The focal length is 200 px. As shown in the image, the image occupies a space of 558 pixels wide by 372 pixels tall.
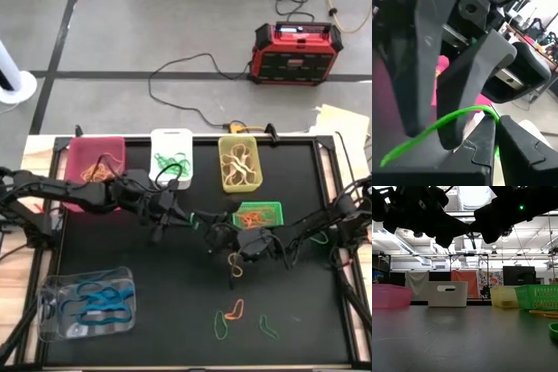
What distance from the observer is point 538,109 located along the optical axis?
3.66 m

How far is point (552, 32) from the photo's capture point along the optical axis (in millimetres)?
3616

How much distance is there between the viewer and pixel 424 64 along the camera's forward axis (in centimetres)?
9.7

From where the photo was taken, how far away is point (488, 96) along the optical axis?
0.19 m

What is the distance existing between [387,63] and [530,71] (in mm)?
113

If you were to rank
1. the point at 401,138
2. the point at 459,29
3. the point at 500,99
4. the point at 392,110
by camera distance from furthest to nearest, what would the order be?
the point at 392,110, the point at 401,138, the point at 500,99, the point at 459,29

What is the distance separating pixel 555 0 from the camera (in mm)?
3817

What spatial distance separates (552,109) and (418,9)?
4.55 metres

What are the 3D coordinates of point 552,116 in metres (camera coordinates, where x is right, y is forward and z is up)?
(1.727, 3.883, -0.455)

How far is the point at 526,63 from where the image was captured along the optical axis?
0.17 meters

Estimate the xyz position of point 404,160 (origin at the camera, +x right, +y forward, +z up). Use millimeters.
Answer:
(-86, 298, -96)

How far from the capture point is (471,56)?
12.8cm

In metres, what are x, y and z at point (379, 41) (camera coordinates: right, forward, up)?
(-0.053, 0.130, 0.032)

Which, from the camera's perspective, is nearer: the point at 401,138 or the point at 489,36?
the point at 489,36

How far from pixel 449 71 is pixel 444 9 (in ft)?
0.14

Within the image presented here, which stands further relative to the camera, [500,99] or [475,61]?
[500,99]

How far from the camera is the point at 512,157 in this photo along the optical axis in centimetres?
7.7

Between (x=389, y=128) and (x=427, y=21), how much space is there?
0.850ft

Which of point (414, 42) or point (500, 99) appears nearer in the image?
point (414, 42)

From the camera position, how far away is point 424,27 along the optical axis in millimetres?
104

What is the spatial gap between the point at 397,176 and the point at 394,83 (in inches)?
3.07

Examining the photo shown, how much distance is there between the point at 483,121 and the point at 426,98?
28 mm

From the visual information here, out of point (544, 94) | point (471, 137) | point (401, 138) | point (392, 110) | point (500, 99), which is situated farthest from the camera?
point (544, 94)
